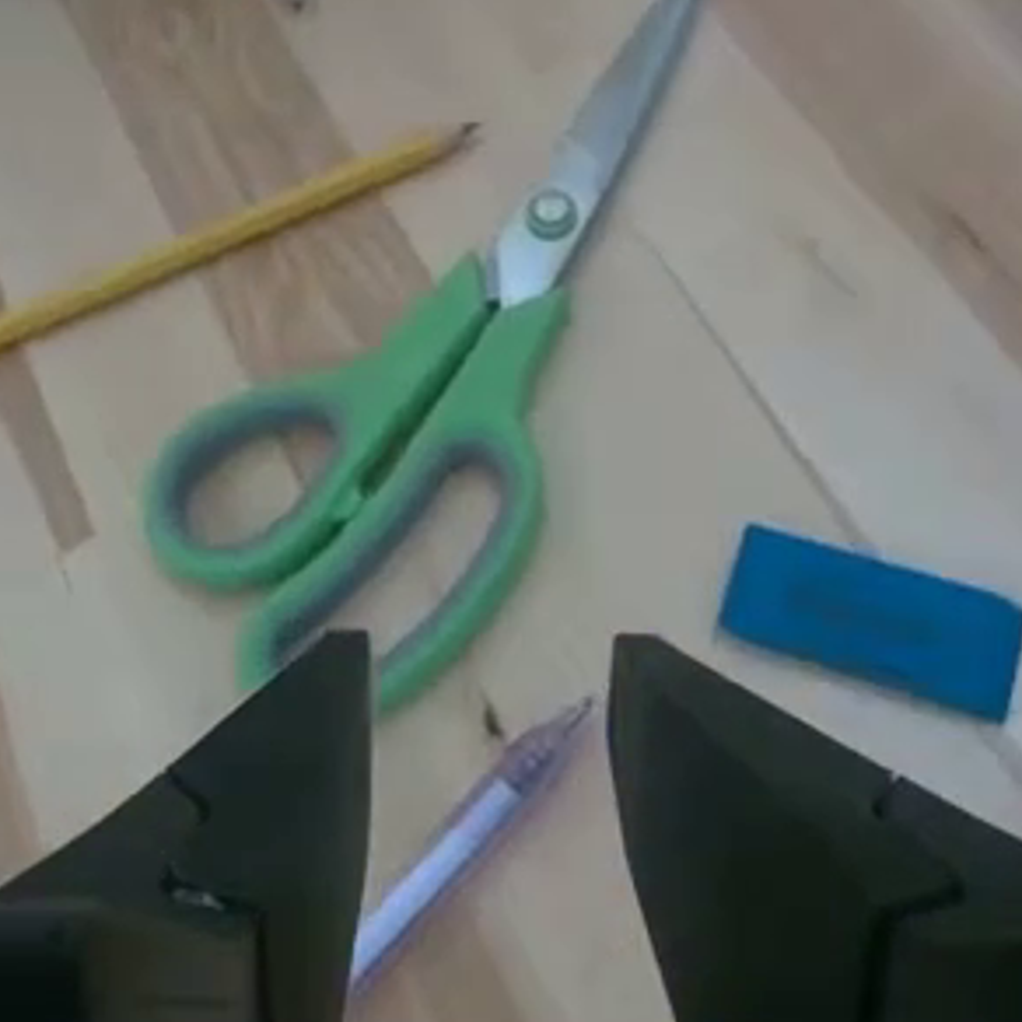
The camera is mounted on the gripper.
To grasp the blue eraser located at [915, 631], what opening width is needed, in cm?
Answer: 2.1 centimetres
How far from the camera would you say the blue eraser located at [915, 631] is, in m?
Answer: 0.196 metres
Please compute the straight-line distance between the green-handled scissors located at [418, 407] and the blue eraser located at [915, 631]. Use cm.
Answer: 10.2 centimetres
